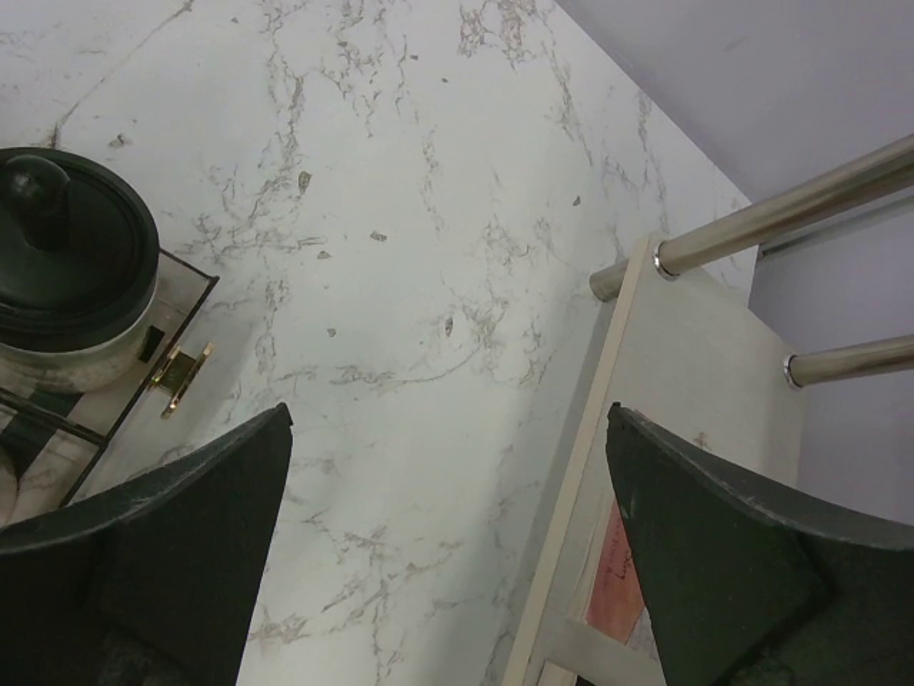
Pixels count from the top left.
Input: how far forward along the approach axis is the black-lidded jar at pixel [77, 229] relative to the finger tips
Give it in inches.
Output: Around 2.3 in forward.
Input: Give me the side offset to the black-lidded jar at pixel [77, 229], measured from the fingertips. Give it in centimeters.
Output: Something like 11.5 cm to the left.
